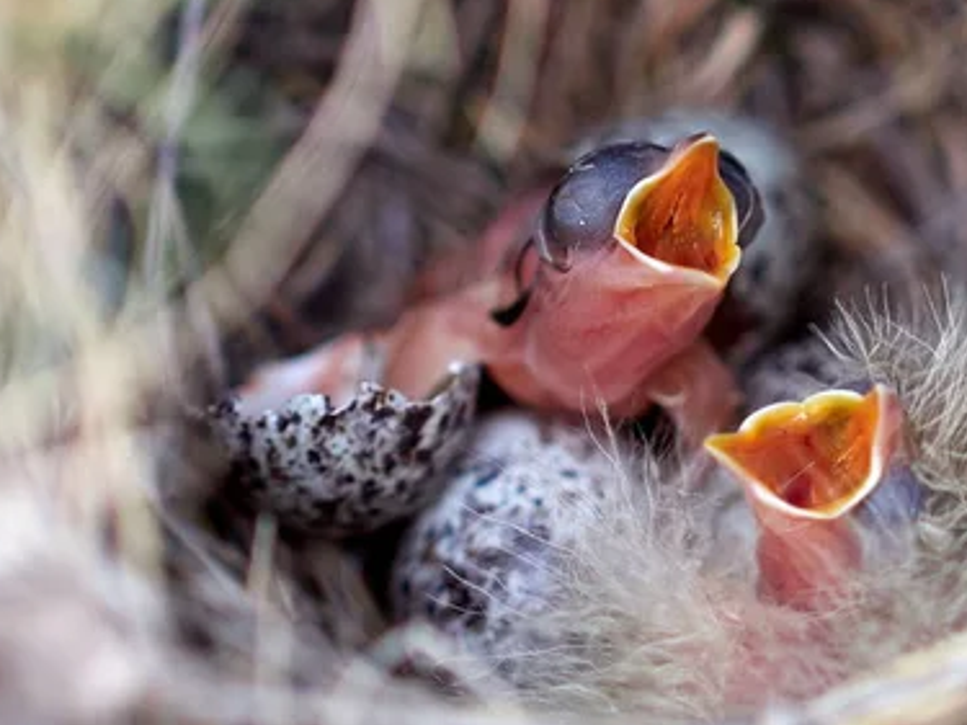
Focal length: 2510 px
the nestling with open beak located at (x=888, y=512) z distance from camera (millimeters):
157
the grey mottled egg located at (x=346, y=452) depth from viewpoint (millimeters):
167
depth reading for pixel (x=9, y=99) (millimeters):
161
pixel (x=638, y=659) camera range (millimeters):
160
